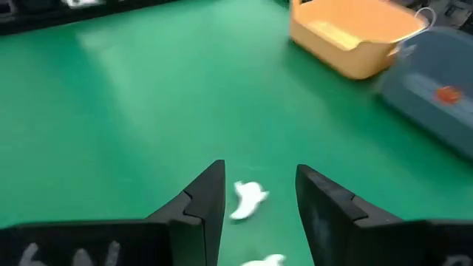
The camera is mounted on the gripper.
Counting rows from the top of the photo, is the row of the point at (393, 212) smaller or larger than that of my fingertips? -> larger
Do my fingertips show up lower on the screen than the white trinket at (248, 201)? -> no
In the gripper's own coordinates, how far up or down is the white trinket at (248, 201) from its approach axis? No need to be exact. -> down: 6 centimeters
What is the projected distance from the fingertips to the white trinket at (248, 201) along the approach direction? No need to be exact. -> 6 centimeters
